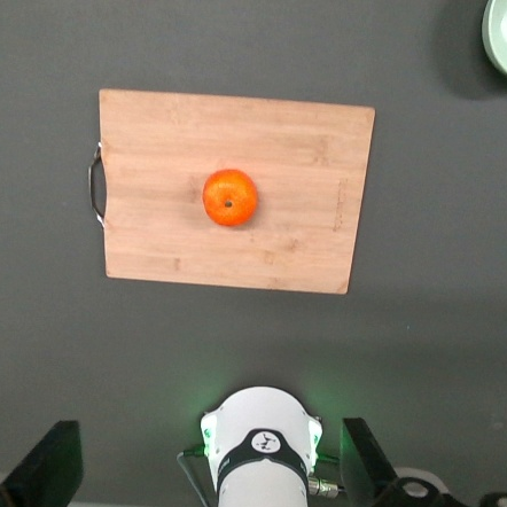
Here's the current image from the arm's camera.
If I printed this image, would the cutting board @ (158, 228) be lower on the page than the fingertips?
No.
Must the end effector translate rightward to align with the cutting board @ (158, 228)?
No.
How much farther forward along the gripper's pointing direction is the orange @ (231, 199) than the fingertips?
35.9 cm in the pointing direction.
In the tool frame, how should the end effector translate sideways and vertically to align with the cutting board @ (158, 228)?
It's 9.8 cm to the left and 9.2 cm up in the gripper's frame.
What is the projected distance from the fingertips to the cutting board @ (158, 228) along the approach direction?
About 42.7 cm along the axis.
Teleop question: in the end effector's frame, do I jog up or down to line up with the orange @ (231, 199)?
In the tool frame, pointing straight at the orange @ (231, 199) requires the gripper to move up.
